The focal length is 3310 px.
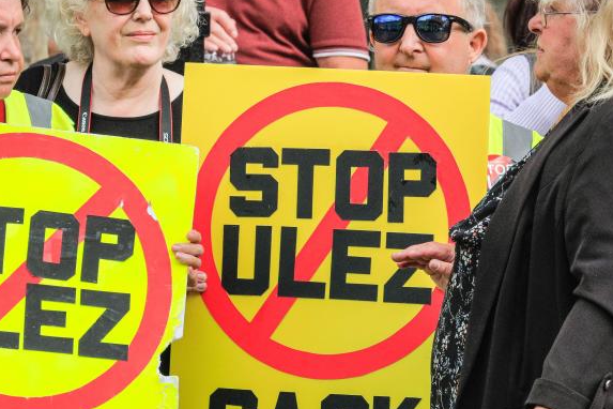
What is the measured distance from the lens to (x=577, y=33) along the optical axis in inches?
252

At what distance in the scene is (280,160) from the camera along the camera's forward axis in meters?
7.83

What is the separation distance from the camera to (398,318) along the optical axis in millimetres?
7819

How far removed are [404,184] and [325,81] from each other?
0.31 meters

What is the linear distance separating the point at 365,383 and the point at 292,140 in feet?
1.97

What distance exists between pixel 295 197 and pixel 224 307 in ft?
1.02

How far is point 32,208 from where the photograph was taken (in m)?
7.23

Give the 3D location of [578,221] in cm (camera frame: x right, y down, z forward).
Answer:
(50, 3, 608)

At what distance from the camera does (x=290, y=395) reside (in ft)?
25.5

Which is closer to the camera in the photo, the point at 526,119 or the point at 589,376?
the point at 589,376

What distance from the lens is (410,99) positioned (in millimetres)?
7836

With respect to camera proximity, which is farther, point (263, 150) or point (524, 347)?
point (263, 150)

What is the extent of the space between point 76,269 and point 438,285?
2.97ft

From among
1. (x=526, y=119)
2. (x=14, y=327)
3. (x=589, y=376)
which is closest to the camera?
(x=589, y=376)

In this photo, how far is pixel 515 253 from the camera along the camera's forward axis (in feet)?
20.9

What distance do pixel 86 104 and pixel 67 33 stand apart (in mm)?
222

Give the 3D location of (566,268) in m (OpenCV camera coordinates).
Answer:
(0.49, 0.12, 6.21)

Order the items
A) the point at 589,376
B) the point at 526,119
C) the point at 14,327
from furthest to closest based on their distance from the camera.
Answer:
the point at 526,119 → the point at 14,327 → the point at 589,376

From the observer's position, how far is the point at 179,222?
7293mm

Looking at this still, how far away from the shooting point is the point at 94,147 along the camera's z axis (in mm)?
7268

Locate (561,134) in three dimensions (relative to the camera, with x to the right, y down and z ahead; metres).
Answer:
(0.49, -0.13, 6.36)

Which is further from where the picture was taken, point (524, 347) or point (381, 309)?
point (381, 309)

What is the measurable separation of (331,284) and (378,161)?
312 mm
